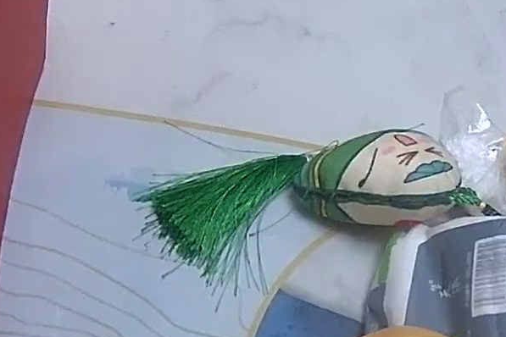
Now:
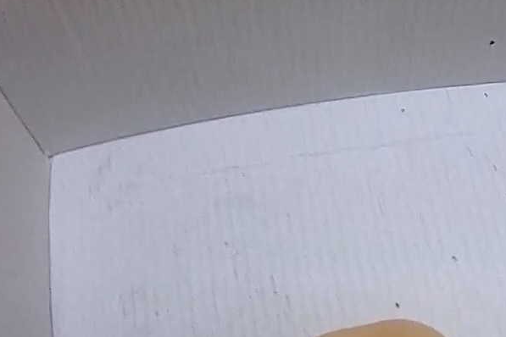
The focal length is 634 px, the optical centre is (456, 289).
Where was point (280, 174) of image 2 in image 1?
out of view
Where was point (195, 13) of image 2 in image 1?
out of view
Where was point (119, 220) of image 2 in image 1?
out of view
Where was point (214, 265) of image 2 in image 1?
out of view
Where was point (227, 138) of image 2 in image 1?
out of view
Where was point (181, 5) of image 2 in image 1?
out of view
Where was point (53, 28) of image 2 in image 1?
out of view
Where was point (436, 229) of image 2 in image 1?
out of view
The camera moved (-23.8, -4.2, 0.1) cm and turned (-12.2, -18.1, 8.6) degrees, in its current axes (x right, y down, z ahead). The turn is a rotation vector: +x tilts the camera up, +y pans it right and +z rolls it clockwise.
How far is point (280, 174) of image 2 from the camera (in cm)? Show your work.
Match in image 1: out of view, so can't triangulate
Depth ≈ 22.0 cm
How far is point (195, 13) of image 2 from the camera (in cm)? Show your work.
Match in image 1: out of view, so can't triangulate
Depth ≈ 17.1 cm
